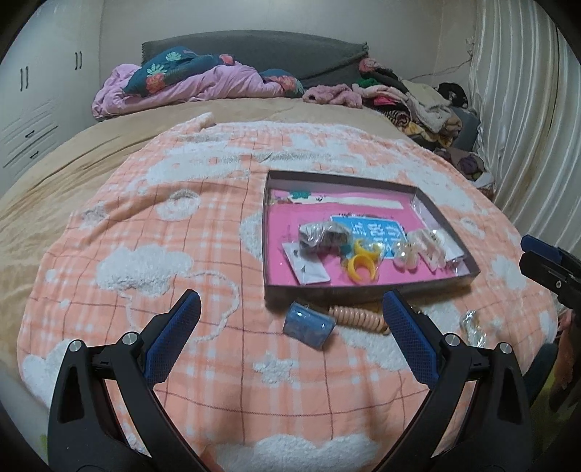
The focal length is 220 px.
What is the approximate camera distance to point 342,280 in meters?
0.251

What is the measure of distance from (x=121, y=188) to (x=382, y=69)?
2156 mm

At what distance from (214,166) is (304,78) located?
175.8 cm

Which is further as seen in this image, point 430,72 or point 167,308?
point 430,72

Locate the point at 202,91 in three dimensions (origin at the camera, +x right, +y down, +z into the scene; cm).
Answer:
(-56.6, -90.0, 115.6)

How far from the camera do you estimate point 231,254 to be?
265mm

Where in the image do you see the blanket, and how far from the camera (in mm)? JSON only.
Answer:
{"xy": [153, 225], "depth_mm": 290}

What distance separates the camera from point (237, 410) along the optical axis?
14.1 centimetres

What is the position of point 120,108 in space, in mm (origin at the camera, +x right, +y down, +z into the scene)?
(-1076, -777, 944)

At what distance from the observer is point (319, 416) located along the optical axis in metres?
0.143

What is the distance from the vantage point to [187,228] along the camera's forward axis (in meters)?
0.294

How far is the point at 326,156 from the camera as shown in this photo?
1.753ft

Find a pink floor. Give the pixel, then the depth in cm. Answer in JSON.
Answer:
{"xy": [387, 274], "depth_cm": 26.4}

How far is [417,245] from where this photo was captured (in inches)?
11.69

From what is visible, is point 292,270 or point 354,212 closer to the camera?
point 292,270

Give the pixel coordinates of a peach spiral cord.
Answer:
(358, 316)

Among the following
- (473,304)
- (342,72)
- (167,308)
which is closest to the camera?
(167,308)

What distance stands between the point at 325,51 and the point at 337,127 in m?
1.451

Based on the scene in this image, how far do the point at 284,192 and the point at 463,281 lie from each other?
31.5 cm

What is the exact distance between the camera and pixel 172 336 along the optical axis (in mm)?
74
